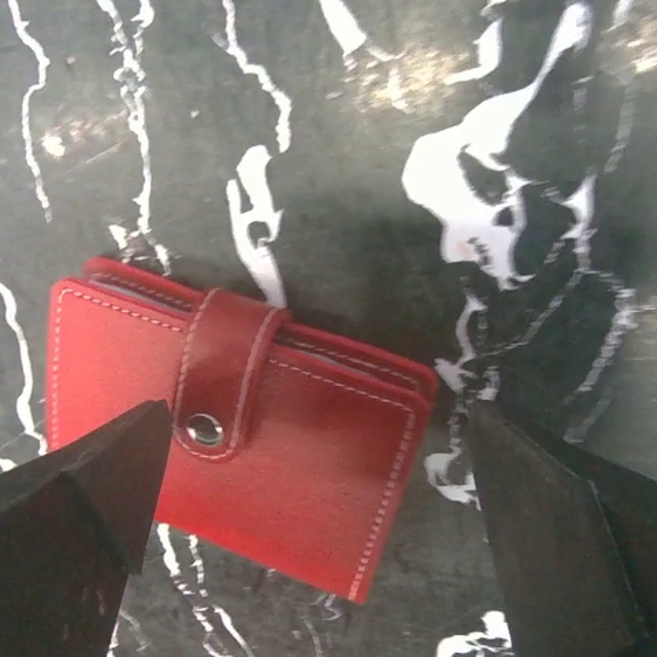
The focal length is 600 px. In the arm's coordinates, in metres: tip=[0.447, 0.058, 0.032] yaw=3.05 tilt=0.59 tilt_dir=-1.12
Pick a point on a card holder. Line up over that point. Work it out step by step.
Card holder: pixel (297, 404)
Going straight down, the gripper lands at: (317, 410)
Gap right in the picture ≈ -0.005 m
Gap up in the picture ≈ 0.002 m
Picture right, in the arm's axes = (cos(yaw), sin(yaw)) = (cos(3.05), sin(3.05)) = (-0.996, 0.091)
Picture up, in the arm's axes = (-sin(yaw), cos(yaw)) = (-0.091, -0.996)
Move = gap right × picture right + gap up × picture up = -0.005 × (-0.996, 0.091) + 0.002 × (-0.091, -0.996) = (0.005, -0.002) m
Goal = tip + move = (0.447, 0.058) + (0.005, -0.002) = (0.452, 0.056) m
Distance to move = √(0.005² + (-0.002)²) = 0.005 m
Lined up before moving (within 0.02 m)? 0.005 < 0.02, so yes
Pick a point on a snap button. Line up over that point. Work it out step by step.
Snap button: pixel (205, 431)
Going straight down, the gripper lands at: (317, 410)
Gap right in the picture ≈ -0.028 m
Gap up in the picture ≈ -0.008 m
Picture right, in the arm's axes = (cos(yaw), sin(yaw)) = (cos(3.05), sin(3.05)) = (-0.996, 0.091)
Picture up, in the arm's axes = (-sin(yaw), cos(yaw)) = (-0.091, -0.996)
Move = gap right × picture right + gap up × picture up = -0.028 × (-0.996, 0.091) + (-0.008) × (-0.091, -0.996) = (0.029, 0.005) m
Goal = tip + move = (0.447, 0.058) + (0.029, 0.005) = (0.476, 0.063) m
Distance to move = √(0.029² + 0.005²) = 0.029 m
Lined up before moving (within 0.02 m)? 0.029 ≥ 0.02, so no
